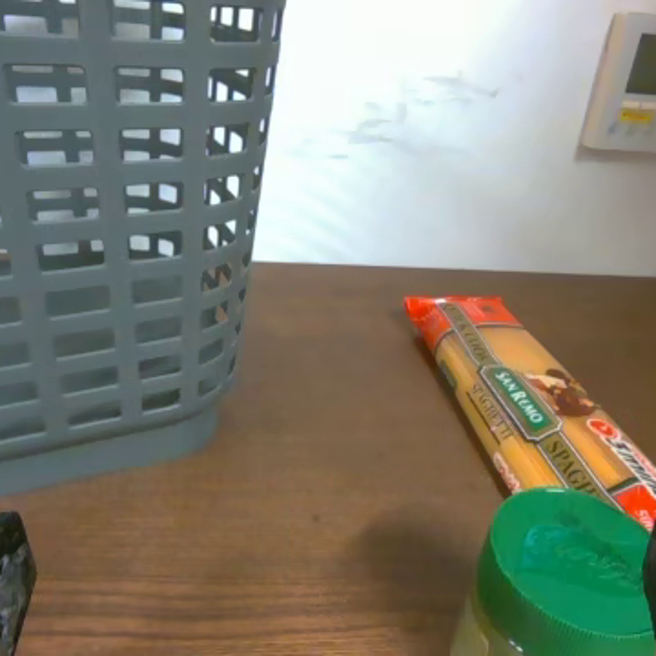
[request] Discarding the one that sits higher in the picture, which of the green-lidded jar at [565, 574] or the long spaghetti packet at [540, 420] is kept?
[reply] The green-lidded jar
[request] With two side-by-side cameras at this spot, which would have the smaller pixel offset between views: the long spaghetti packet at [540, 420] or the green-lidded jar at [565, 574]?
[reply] The long spaghetti packet
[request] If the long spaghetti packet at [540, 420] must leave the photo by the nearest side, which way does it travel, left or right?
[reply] Right
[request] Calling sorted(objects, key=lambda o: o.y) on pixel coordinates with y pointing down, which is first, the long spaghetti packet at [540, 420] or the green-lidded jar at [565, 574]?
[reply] The long spaghetti packet
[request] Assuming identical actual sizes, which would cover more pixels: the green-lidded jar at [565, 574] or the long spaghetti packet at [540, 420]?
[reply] The green-lidded jar
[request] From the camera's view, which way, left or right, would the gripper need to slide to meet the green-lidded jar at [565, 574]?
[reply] Right
